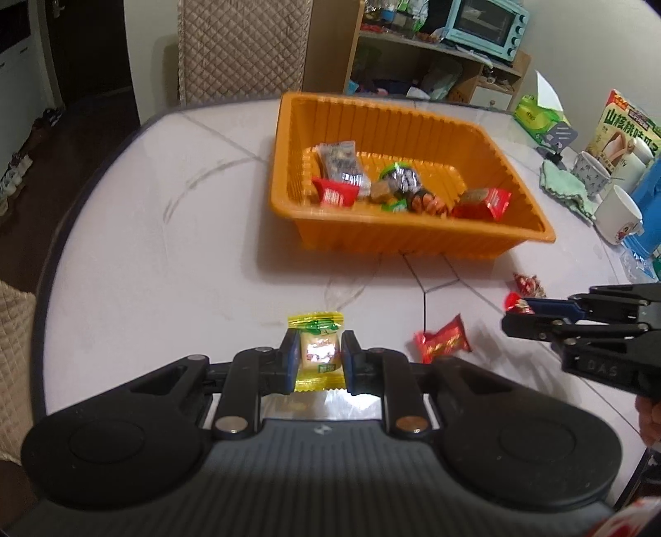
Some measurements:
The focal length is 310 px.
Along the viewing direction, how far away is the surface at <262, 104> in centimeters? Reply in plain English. As far as I can tell, the surface at <262, 104> is 44.1 centimeters from the camera.
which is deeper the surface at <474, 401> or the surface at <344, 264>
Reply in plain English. In this photo, of the surface at <474, 401> and the surface at <344, 264>, the more distant one is the surface at <344, 264>.
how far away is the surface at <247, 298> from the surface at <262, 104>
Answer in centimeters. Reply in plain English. The vector from the surface at <262, 104> to the surface at <247, 298> has a length of 34.6 centimeters.
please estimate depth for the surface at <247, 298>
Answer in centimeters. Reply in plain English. The distance from the camera to the surface at <247, 298> is 23.9 centimeters.
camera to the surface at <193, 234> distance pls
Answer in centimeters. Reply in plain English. In camera coordinates, the surface at <193, 234> has a depth of 27.0 centimeters.
